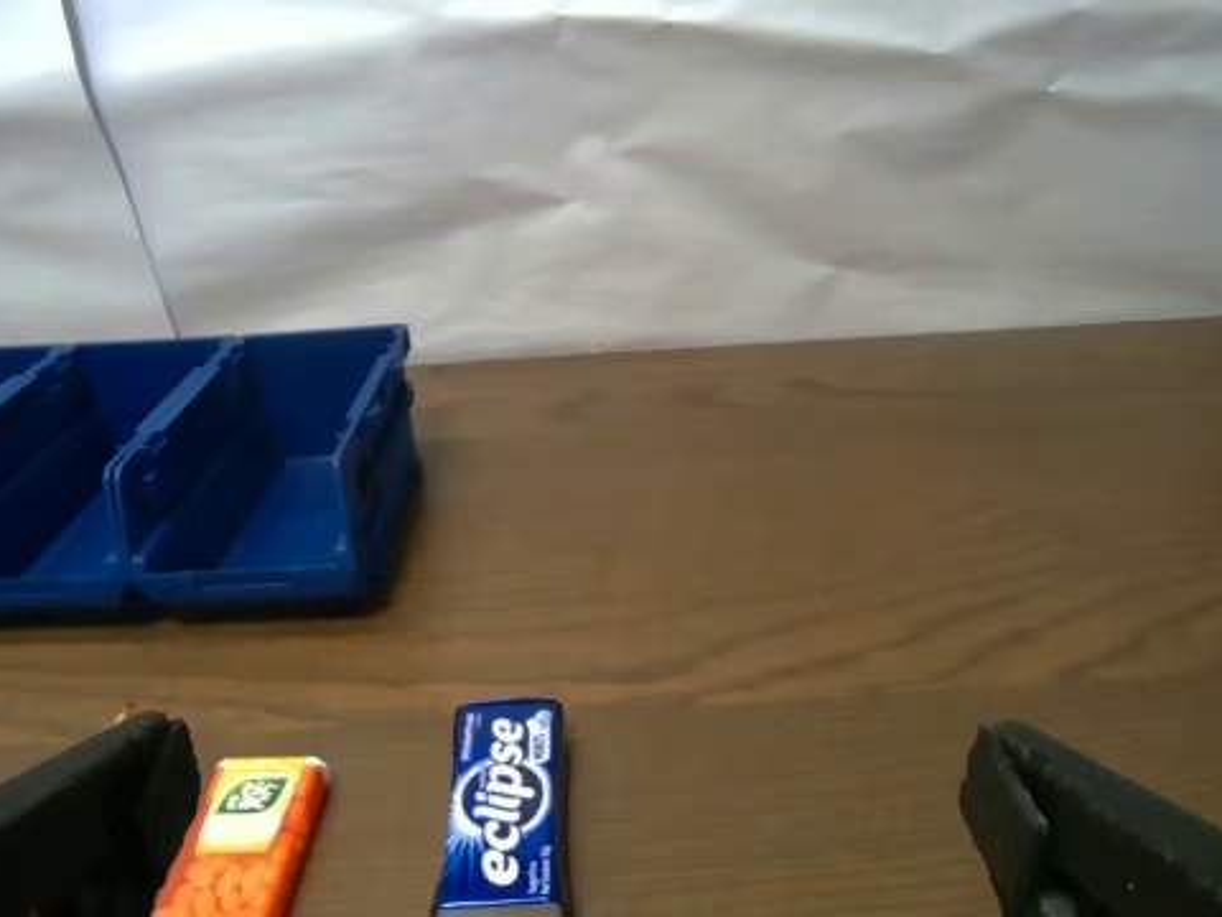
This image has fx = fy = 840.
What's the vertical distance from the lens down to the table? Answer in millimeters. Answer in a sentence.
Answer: The camera is at 244 mm.
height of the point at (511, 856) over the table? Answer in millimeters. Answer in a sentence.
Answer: Its height is 24 mm.
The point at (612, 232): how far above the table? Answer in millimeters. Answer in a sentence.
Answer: Its height is 91 mm.
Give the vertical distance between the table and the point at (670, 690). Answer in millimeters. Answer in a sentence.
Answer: Its height is 0 mm.
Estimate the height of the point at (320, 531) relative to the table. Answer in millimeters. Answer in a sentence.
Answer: It's 0 mm up.
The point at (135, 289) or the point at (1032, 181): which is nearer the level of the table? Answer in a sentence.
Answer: The point at (135, 289) is lower.
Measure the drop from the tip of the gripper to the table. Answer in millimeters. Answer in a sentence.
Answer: The drop is 168 mm.
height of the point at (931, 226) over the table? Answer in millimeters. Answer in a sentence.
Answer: Its height is 81 mm.
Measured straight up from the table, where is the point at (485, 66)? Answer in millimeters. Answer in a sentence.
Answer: Its height is 200 mm.
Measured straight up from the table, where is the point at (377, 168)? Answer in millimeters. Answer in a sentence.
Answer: Its height is 144 mm.
